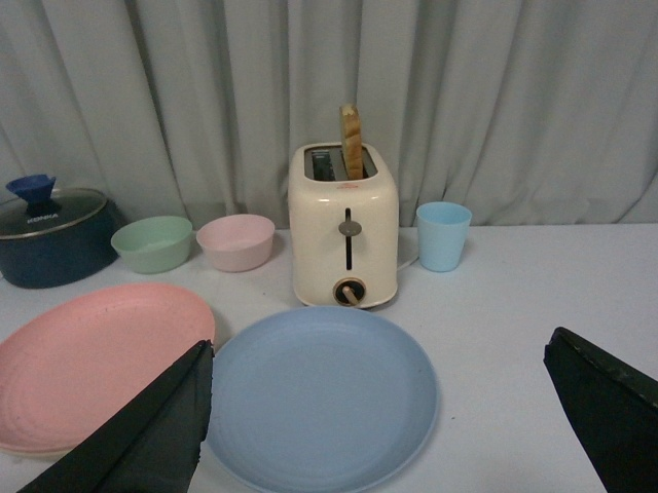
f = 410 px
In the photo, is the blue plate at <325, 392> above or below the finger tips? Below
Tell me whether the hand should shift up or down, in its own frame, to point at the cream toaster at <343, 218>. Down
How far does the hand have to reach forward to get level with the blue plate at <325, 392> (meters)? 0.208 m
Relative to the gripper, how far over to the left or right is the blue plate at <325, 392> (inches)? Left: 0.5 in
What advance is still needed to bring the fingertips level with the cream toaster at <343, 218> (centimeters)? 33.1 cm
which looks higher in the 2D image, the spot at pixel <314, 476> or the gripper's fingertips The gripper's fingertips
